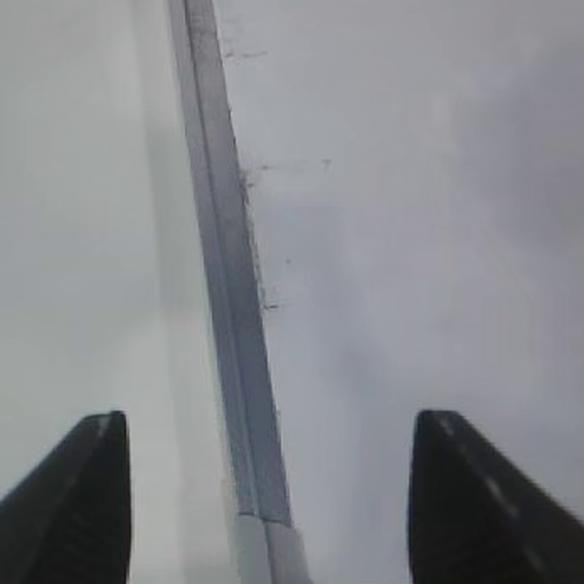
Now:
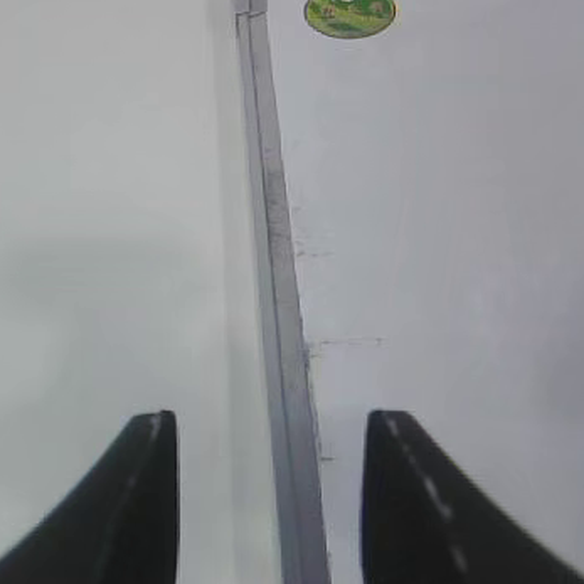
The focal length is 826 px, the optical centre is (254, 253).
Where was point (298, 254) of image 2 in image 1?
[226, 56]
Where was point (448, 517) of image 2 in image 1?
on the gripper
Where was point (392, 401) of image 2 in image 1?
[343, 235]
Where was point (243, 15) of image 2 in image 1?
out of view
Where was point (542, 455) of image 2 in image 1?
[509, 287]
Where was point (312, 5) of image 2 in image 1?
out of view
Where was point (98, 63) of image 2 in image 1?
out of view
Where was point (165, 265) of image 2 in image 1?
[65, 75]
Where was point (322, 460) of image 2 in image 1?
[265, 308]
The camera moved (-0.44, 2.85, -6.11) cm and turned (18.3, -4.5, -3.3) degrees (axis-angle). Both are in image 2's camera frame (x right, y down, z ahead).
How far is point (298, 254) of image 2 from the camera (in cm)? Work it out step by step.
In image 1: (226, 56)
Lens distortion: small
Without the rotation = (226, 56) rotated by (-18.3, 4.5, 3.3) degrees = (295, 324)
Shift in y = 324 - 254 = 70 px
Pixels from centre = 324 - 253 = 71 px
Depth = (focal length · move down - pixels from centre · move ahead) / shift = (826 · 2.85 - 71 · (-6.11)) / 70 = (2354.1 - (-433.81)) / 70 = 2787.91 / 70 = 39.8 cm
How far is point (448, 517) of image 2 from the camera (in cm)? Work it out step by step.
In image 1: it moves with the camera, so can't triangulate
Estimated depth ≈ 8.7 cm
